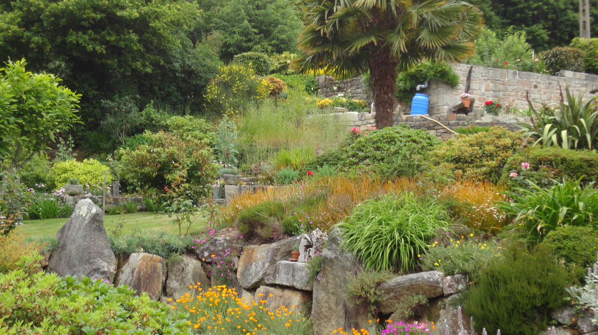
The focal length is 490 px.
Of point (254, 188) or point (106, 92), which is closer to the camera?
point (254, 188)

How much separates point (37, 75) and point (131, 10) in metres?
10.2

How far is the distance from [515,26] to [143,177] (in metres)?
26.1

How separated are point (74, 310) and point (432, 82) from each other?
17184 mm

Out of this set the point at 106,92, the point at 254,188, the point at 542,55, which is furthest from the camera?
the point at 542,55

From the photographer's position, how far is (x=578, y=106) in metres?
7.50

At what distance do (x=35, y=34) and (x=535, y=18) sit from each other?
27560 mm

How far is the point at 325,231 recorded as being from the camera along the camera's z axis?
20.1 feet

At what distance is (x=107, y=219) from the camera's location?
28.7 feet

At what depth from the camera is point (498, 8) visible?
2942 centimetres

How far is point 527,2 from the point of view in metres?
29.1

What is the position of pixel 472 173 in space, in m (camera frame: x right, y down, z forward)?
(2.50, 0.08, 7.08)

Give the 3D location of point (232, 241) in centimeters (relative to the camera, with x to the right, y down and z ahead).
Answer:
(-90, 100, 661)

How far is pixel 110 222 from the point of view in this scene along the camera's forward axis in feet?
27.6

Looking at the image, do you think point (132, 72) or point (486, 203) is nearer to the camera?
point (486, 203)

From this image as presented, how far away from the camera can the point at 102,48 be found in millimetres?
16250

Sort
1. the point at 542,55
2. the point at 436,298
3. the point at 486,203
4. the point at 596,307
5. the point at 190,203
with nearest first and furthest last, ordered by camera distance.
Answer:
the point at 596,307
the point at 436,298
the point at 486,203
the point at 190,203
the point at 542,55

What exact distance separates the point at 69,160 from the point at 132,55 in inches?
234

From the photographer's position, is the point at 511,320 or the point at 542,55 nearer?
the point at 511,320

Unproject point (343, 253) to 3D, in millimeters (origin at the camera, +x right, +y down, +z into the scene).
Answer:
(477, 918, 5242)

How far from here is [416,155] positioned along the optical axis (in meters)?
7.34

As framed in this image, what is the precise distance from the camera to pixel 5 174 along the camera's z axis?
6.71 m

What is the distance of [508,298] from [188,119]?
1260 cm
